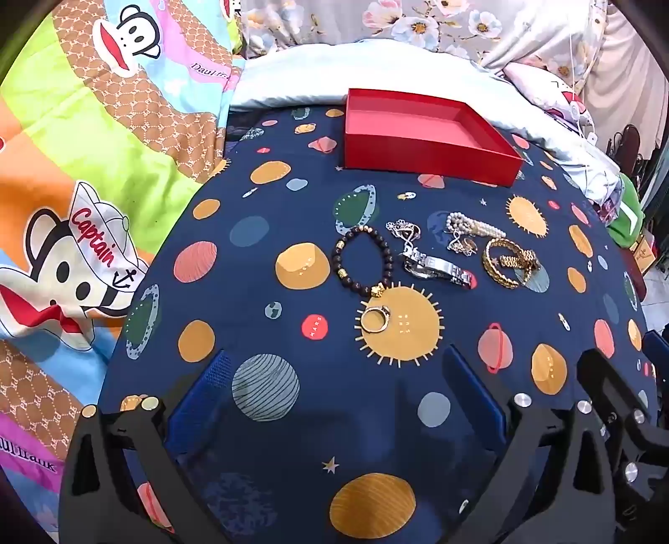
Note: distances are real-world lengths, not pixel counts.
Straight-line distance, pixel (439, 455) to pixel (458, 151): thirty-one centimetres.
Pixel (508, 143) is at a depth of twenty-eight centimetres.
Pixel (458, 151) sits twenty-six centimetres from the camera.
In camera coordinates, pixel (439, 455) has a depth of thirteen centimetres.
From the viewpoint of this photo, pixel (252, 87) is forty-five centimetres away.
